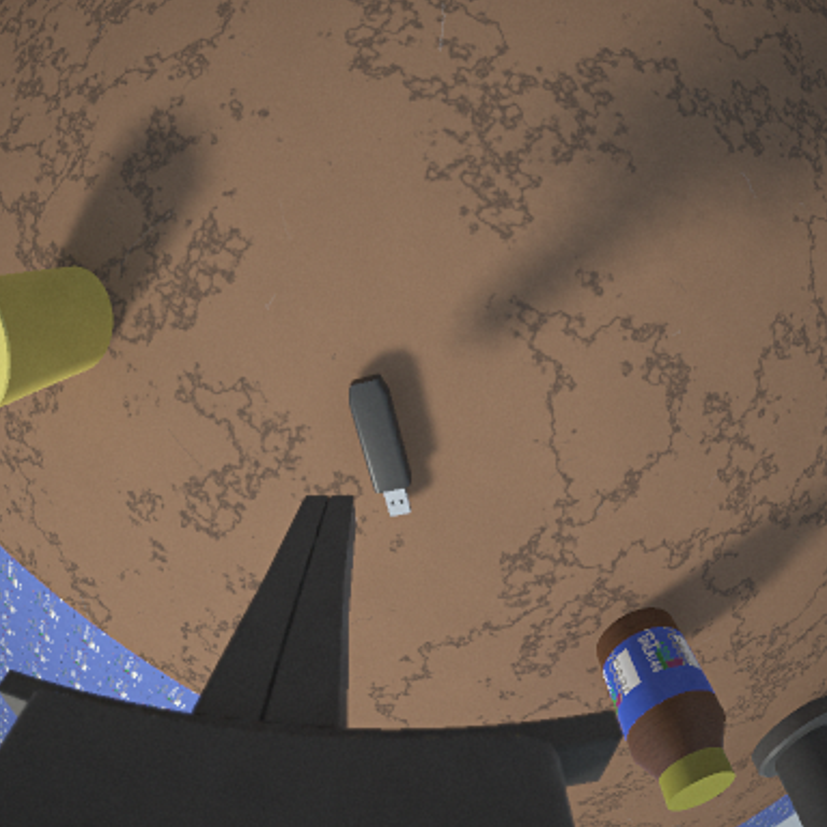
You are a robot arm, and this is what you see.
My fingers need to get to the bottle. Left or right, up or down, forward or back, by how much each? right: 127 millimetres; down: 89 millimetres; back: 16 millimetres
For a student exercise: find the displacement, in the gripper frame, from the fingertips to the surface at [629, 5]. right: 107 millimetres; up: 181 millimetres; forward: 52 millimetres
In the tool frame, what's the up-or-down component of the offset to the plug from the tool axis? up: 5 millimetres
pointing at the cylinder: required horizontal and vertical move left: 102 millimetres; up: 57 millimetres
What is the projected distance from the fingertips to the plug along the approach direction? 38 millimetres
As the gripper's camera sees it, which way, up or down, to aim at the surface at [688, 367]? up
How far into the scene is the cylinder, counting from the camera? 116 millimetres
